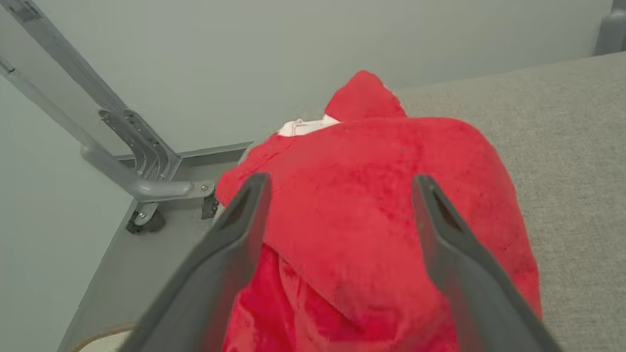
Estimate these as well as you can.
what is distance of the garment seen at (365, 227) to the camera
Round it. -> 7 in
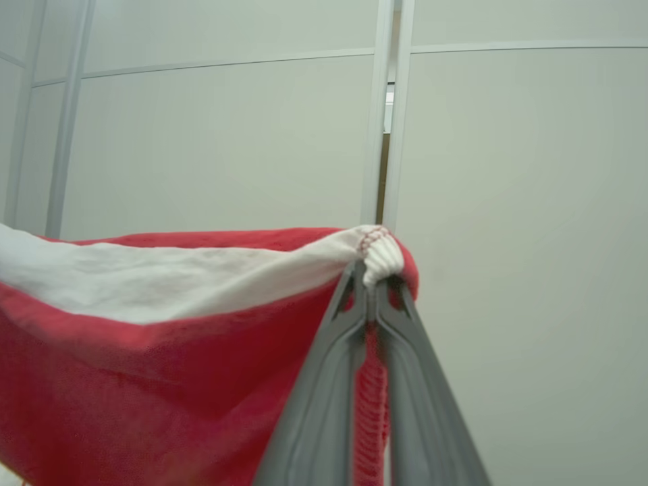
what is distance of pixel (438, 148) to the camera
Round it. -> 27 in
